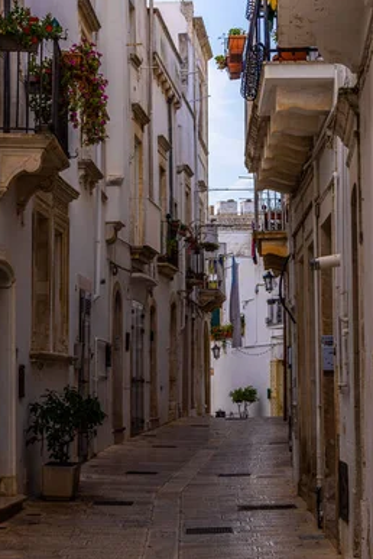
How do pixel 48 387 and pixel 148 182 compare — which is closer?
pixel 48 387

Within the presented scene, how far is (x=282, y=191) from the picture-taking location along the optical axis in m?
14.7

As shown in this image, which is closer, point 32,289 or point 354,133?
point 354,133

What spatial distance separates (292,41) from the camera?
7.10m

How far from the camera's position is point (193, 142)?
35.3 m

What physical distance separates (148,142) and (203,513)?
47.1ft

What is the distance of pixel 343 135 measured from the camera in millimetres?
8201

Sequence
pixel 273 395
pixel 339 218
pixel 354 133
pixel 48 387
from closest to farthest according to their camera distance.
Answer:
1. pixel 354 133
2. pixel 339 218
3. pixel 48 387
4. pixel 273 395

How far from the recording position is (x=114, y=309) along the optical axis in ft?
71.8

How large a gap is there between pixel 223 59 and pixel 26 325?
8.99 m

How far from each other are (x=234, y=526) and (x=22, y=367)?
3.21m

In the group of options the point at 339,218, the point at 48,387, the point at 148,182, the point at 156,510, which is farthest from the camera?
the point at 148,182

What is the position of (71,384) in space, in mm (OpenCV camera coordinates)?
(-1558, 1431, 16622)

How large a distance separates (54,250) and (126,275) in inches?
300

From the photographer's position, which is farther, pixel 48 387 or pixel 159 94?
pixel 159 94

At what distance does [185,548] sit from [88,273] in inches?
345

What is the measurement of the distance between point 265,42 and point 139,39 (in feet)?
49.1

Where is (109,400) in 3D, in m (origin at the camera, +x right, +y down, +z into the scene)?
(-1.29, 2.03, 20.49)

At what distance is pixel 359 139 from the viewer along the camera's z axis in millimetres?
7231

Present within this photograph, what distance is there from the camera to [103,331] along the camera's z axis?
19927 millimetres

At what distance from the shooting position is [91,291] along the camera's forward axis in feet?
60.5

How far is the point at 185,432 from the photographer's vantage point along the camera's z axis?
2542 centimetres

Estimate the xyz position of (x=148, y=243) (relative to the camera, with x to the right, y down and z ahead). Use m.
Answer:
(-0.74, -0.69, 23.62)
